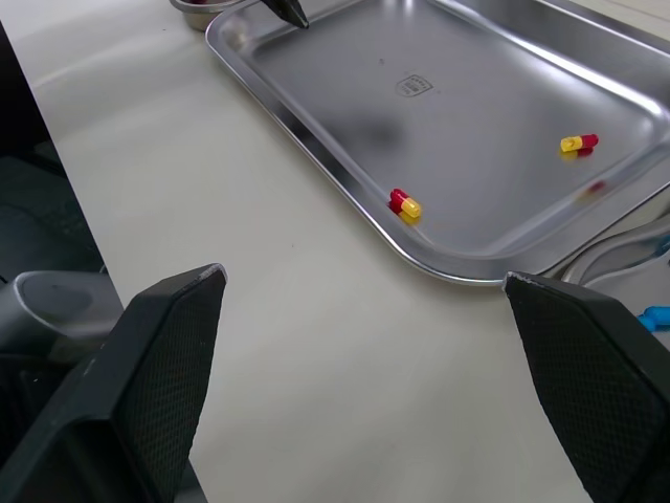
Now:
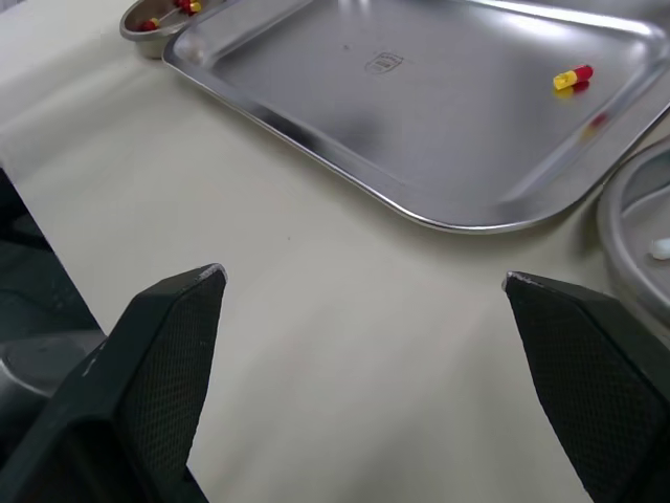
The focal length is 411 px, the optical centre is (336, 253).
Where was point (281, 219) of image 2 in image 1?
[290, 225]
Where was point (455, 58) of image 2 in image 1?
[480, 95]
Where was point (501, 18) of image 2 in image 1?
[534, 62]
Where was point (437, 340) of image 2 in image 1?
[403, 365]
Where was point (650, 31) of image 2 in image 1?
[660, 112]
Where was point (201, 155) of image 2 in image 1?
[228, 144]
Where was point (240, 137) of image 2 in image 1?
[266, 133]
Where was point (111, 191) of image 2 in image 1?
[140, 162]
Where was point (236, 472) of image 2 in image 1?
[217, 443]
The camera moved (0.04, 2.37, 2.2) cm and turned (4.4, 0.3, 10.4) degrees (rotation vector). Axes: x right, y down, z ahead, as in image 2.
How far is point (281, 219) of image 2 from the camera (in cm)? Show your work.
In image 1: (290, 225)
Lens distortion: small
Without the rotation = (290, 225) rotated by (-4.4, -0.3, -10.4) degrees = (286, 265)
Shift in y = 265 − 219 = 46 px
Pixels from centre = 265 − 253 = 12 px
Depth = (focal length × move down − pixels from centre × move ahead) / shift = (411 × 2.37 − 12 × 2.2) / 46 = (974.07 − 26.4) / 46 = 947.67 / 46 = 20.6 cm
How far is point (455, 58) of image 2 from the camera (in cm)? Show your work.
In image 1: (480, 95)
Lens distortion: small
Without the rotation = (480, 95) rotated by (-4.4, -0.3, -10.4) degrees = (446, 108)
Shift in y = 108 − 58 = 50 px
Pixels from centre = 108 − 253 = -145 px
Depth = (focal length × move down − pixels from centre × move ahead) / shift = (411 × 2.37 − (-145) × 2.2) / 50 = (974.07 − (-319)) / 50 = 1293.07 / 50 = 25.9 cm
